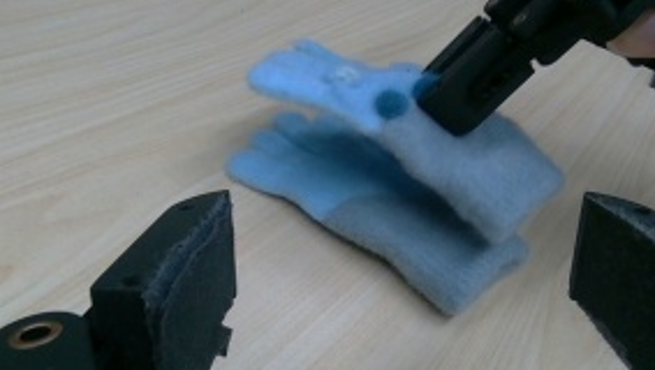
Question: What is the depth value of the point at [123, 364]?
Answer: 6.9 centimeters

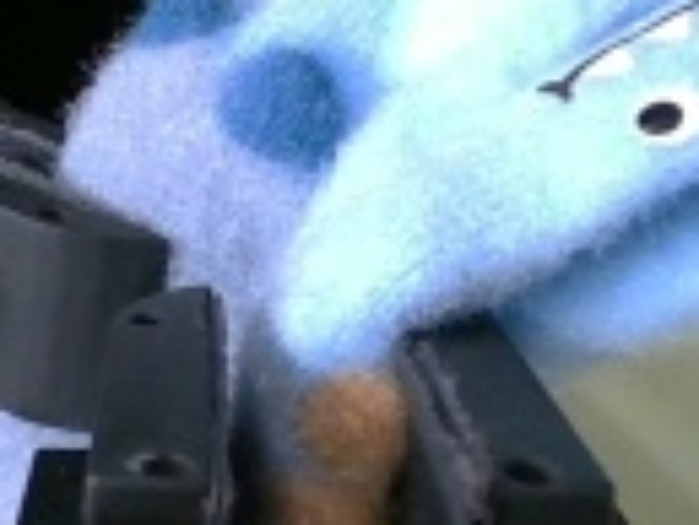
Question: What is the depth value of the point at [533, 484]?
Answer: 7.6 centimeters

